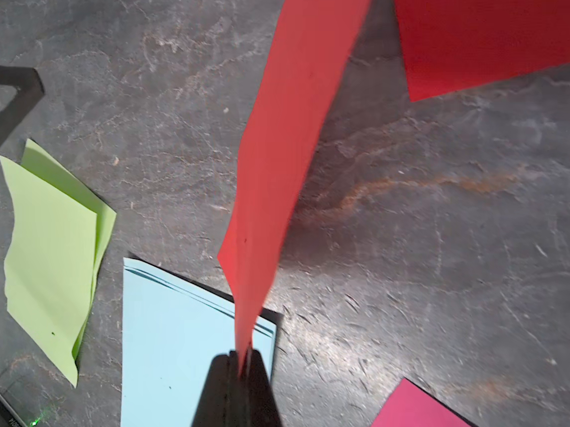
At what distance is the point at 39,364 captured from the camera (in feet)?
1.232

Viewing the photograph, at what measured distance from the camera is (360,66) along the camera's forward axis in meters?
0.191

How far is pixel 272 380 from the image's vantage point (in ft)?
0.812

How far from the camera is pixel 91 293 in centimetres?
31.2

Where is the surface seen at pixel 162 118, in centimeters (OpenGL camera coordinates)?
(-9.7, 7.0, -24.7)

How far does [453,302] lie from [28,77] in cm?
26.6

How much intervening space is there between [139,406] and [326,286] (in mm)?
225

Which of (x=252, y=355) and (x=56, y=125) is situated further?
(x=56, y=125)

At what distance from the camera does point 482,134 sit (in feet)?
0.585

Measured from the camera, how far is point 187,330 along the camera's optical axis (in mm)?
267

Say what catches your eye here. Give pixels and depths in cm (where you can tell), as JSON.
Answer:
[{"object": "green papers", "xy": [51, 255], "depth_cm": 32.3}, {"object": "red paper", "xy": [289, 110]}, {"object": "blue papers", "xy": [174, 358], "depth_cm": 27.9}]

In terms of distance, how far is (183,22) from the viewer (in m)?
0.227

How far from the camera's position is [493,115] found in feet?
0.575

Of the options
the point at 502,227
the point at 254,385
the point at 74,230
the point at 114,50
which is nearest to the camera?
the point at 254,385

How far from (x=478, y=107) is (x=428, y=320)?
0.350 feet

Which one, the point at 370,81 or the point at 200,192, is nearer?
the point at 370,81

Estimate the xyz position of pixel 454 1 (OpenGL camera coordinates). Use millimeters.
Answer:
(80, 96, -171)

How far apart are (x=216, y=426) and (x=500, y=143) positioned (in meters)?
0.173
